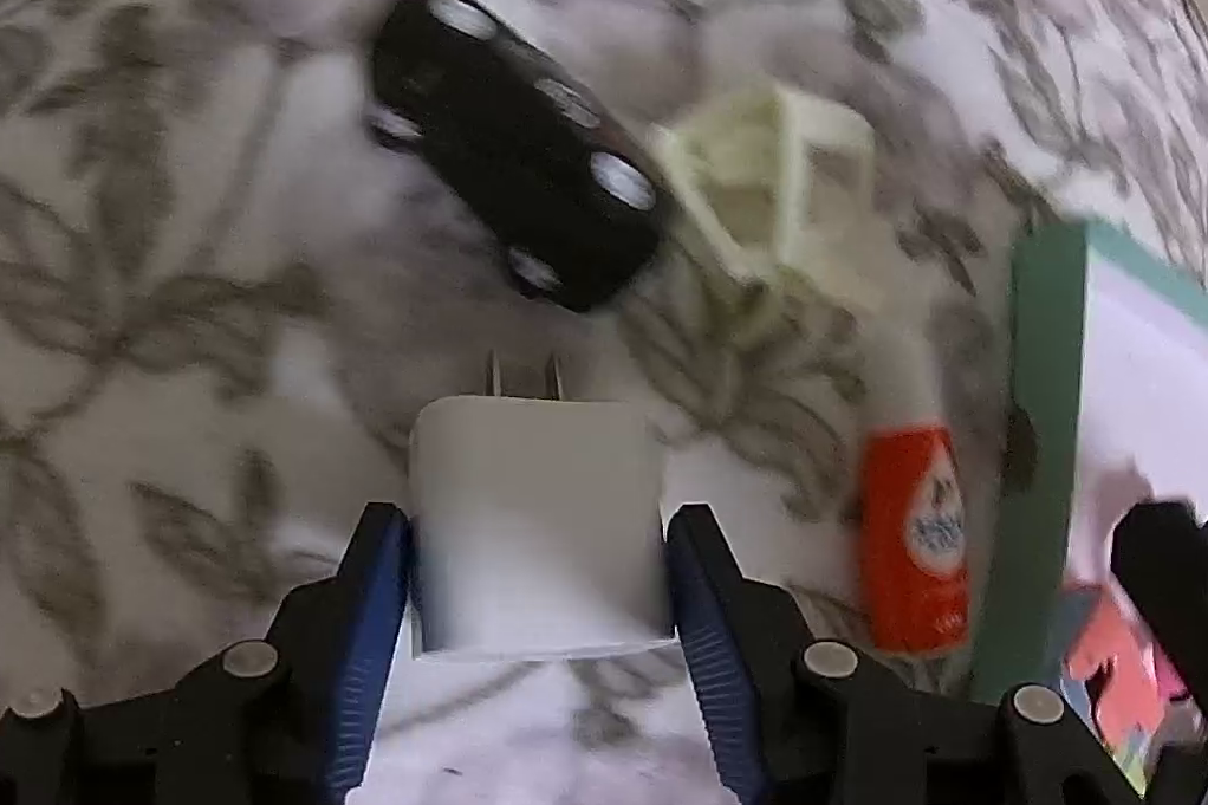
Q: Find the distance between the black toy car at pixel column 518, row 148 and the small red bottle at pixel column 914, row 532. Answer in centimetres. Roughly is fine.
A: 11 centimetres
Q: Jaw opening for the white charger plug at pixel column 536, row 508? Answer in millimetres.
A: 39 millimetres
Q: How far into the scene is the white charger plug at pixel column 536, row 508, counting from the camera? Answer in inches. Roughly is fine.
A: 4 inches
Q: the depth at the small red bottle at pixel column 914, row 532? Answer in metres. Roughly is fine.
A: 0.14 metres
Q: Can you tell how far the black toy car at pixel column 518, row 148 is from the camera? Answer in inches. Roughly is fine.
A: 5 inches
